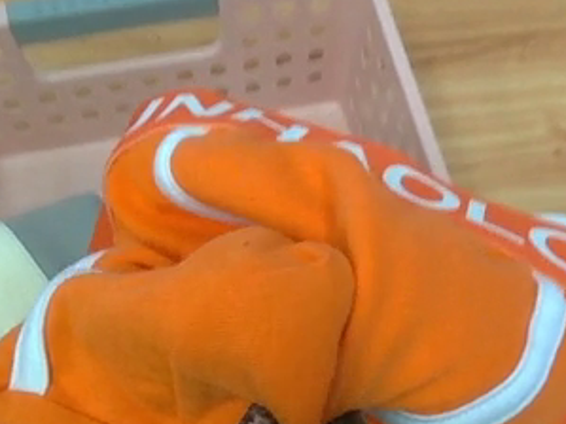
Q1. Report the depth value at the point at [322, 27]. Tell me briefly.
A1. I'd estimate 360 mm.

Q2. What's the distance to the point at [317, 326] from the camera position? Tell me briefly.
A2. 123 mm or so.

Q3. Which lies at a shorter distance from the camera: the point at [14, 48] or the point at [479, 63]? Tell me briefly.
A3. The nearer one is the point at [14, 48].

Q4. camera distance: the point at [105, 351] less than the point at [462, 84]?
A4. Yep

Q5. So how far away from us is the point at [209, 38] in this picture? Tell me briefly.
A5. The depth is 371 mm.

Q6. Can you measure the point at [479, 63] to the point at [322, 27]? Tell me briefly.
A6. approx 106 mm

Q7. From the point at [105, 351], how far is the point at [209, 38]? Tell me briefly.
A7. Close to 247 mm.

